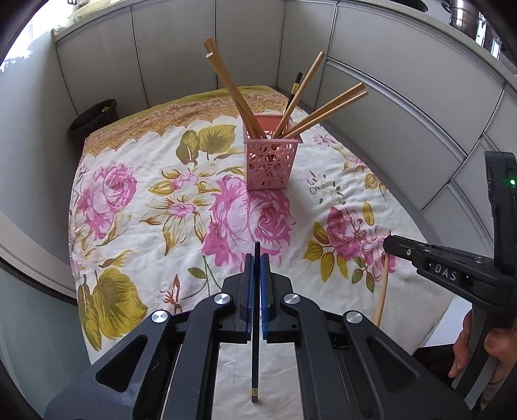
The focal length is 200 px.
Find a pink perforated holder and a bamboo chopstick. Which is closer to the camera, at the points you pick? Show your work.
Pink perforated holder: at (270, 158), depth ≈ 27.0 cm
Bamboo chopstick: at (320, 57), depth ≈ 20.2 cm
Depths: 20.2 < 27.0
Closer to the camera: bamboo chopstick
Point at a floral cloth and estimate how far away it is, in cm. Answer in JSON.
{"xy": [165, 219], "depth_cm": 28.1}
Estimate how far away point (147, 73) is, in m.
0.694
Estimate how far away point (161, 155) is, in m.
0.355
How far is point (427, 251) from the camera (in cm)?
10.7
